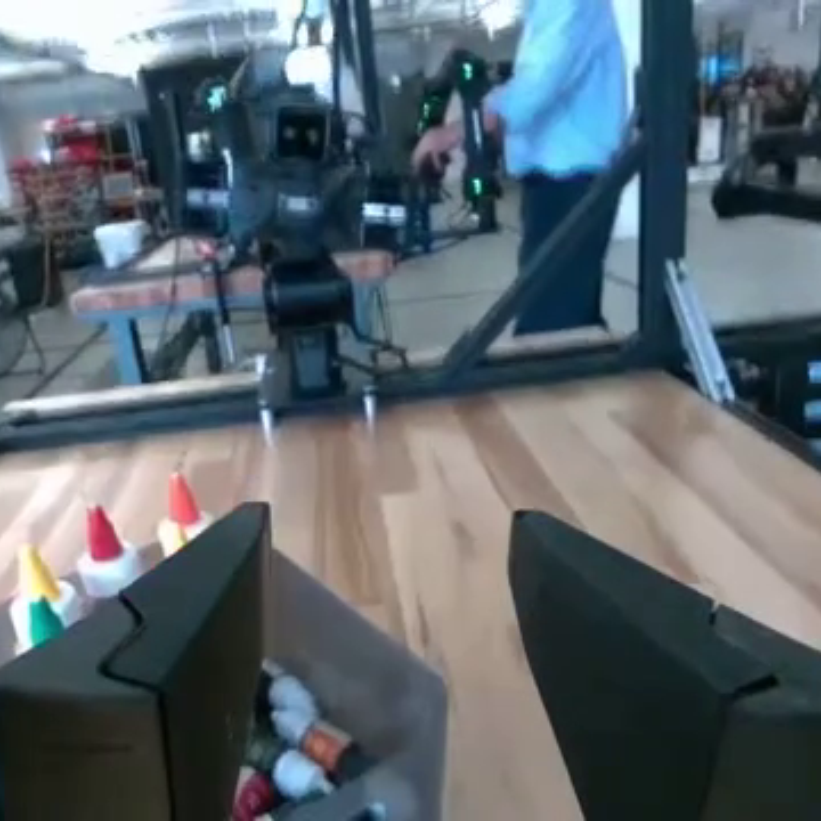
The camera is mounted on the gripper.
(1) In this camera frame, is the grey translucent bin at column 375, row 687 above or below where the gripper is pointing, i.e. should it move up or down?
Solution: down
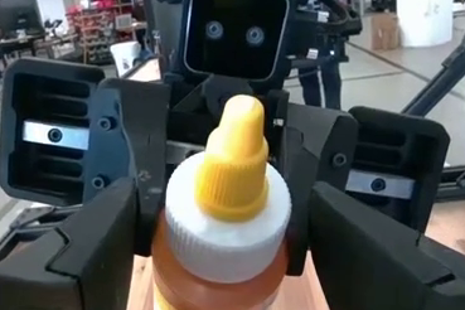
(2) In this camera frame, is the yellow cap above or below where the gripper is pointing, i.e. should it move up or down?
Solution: up
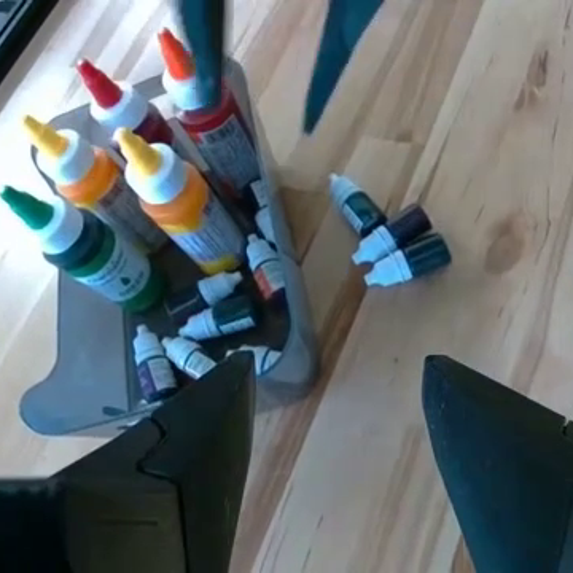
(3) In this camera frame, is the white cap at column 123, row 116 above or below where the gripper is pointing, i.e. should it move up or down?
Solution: up
